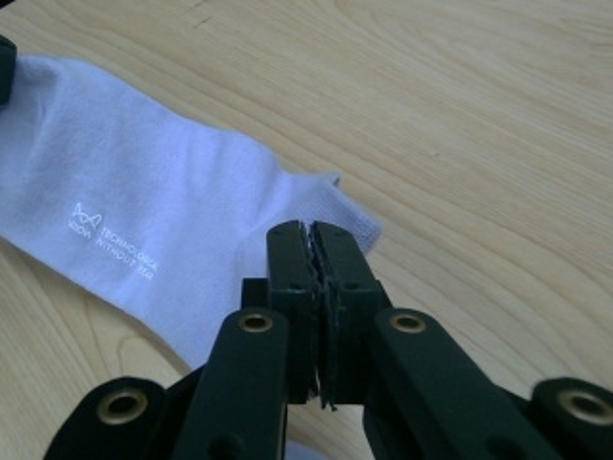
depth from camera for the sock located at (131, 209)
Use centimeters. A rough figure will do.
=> 17 centimeters
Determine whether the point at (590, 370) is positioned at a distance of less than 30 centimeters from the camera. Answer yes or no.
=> yes
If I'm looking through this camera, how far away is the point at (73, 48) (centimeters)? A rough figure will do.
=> 27 centimeters
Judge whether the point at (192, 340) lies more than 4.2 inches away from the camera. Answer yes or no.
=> yes
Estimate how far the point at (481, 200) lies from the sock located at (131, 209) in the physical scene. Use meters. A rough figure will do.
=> 0.15 meters
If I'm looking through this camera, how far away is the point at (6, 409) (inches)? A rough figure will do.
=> 6 inches
